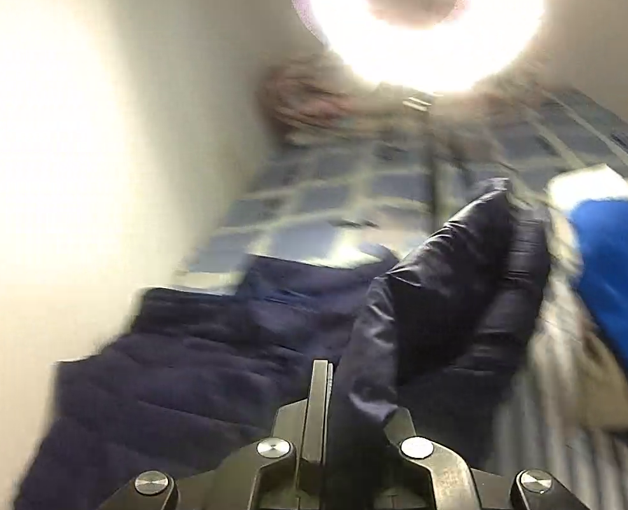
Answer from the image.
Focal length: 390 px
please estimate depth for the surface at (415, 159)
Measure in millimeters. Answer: About 837 mm.
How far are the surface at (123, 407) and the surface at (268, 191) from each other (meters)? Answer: Just about 0.597 m.
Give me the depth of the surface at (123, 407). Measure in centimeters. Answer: Close to 39.0 cm.
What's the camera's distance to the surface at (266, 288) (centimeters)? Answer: The depth is 49.4 cm.
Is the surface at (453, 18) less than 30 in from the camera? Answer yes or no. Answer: yes
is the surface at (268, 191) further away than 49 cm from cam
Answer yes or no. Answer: yes
